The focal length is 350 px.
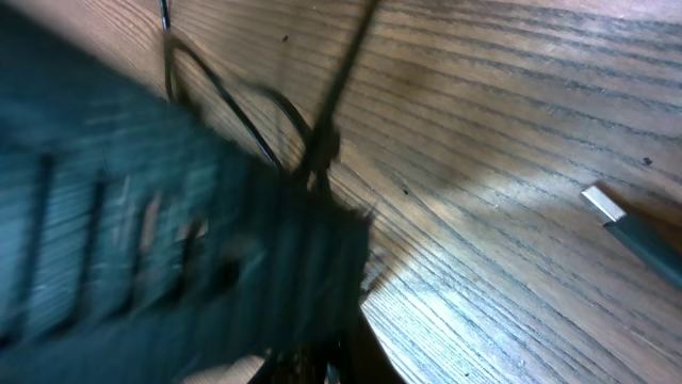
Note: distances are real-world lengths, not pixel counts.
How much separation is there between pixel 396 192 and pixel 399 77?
5.6cm

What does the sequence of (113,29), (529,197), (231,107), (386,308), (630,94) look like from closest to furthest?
(630,94) → (529,197) → (386,308) → (231,107) → (113,29)

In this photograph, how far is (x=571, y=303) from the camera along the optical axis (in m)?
0.132

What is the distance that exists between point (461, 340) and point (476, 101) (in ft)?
0.362

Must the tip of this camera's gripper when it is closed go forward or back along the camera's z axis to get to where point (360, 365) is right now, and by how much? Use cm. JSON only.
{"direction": "back", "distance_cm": 3.5}

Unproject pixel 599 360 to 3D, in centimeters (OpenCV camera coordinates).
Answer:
(9.9, 6.4, 12.9)

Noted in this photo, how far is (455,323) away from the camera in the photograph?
164 mm

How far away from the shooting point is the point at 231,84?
0.810ft

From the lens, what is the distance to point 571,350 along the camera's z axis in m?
0.135

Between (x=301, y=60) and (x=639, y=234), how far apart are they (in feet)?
0.576

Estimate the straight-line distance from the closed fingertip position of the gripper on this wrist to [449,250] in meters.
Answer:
0.085

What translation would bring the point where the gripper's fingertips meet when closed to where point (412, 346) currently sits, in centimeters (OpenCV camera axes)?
(4.0, 4.7, 8.7)

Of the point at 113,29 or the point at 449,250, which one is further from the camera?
the point at 113,29

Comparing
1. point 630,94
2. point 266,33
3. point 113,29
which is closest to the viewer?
point 630,94

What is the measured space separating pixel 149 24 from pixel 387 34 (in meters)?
0.255

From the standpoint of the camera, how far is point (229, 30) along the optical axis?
0.786 feet

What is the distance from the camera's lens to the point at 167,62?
300 millimetres

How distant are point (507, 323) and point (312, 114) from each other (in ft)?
0.475

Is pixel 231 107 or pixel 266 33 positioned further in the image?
pixel 231 107

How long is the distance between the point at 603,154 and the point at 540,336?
0.076 metres

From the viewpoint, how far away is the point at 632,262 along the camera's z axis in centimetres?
11.9

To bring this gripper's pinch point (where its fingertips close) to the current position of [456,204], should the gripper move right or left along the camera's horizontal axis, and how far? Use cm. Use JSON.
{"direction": "right", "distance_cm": 5.4}

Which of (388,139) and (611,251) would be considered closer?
(611,251)

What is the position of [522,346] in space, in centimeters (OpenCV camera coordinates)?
(7.9, 6.6, 14.6)

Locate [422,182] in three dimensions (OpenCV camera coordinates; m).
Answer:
(0.040, -0.004, 0.164)

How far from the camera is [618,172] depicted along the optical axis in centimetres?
11.8

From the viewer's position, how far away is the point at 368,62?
0.569 ft
